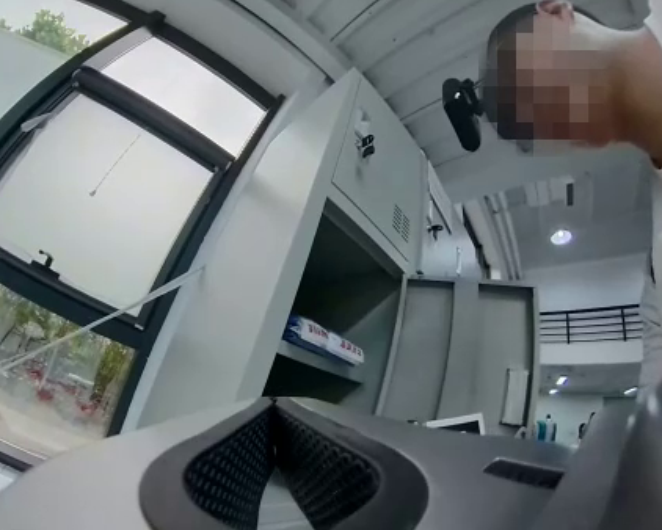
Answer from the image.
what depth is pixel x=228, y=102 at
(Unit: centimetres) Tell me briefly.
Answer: The distance from the camera to pixel x=228, y=102 is 111.9 centimetres.
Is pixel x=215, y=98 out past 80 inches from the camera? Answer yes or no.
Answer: no
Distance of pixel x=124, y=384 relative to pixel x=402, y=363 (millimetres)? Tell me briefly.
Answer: distance from pixel x=402, y=363 to pixel x=124, y=384 is roughly 820 millimetres
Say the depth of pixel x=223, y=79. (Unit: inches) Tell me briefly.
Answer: The z-distance from the camera to pixel x=223, y=79 is 44.1 inches.
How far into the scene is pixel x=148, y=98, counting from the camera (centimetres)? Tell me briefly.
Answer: Pixel x=148, y=98 has a depth from the camera of 77.4 centimetres.
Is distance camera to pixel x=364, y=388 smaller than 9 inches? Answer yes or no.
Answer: no
